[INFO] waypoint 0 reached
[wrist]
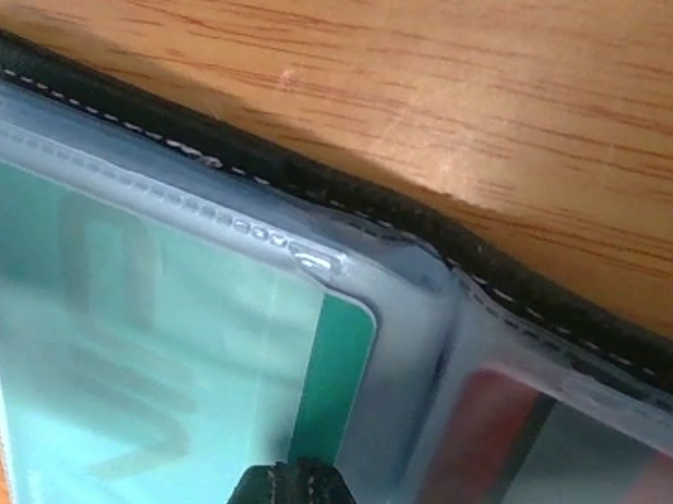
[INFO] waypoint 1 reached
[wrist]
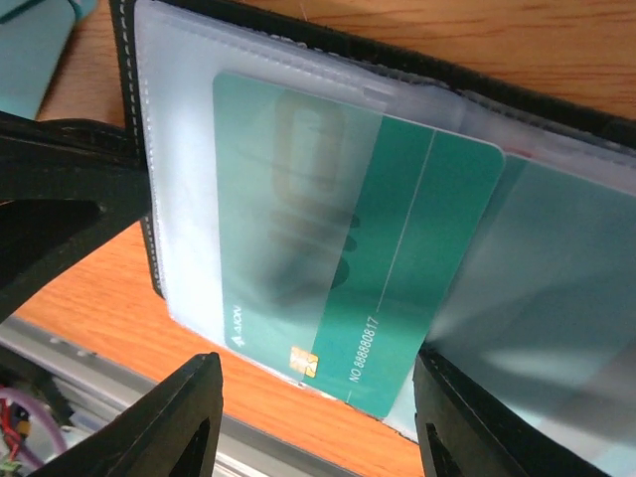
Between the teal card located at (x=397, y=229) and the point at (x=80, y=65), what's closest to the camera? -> teal card located at (x=397, y=229)
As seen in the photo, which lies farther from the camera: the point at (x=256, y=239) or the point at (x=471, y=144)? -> point at (x=256, y=239)
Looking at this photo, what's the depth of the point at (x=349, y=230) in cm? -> 7.9
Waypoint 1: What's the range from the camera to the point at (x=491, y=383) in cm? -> 8.2
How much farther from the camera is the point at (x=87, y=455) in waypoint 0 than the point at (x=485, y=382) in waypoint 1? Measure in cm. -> 2.9
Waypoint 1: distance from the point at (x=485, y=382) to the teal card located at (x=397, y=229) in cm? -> 4.0
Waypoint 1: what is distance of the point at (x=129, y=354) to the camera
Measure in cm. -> 20.0
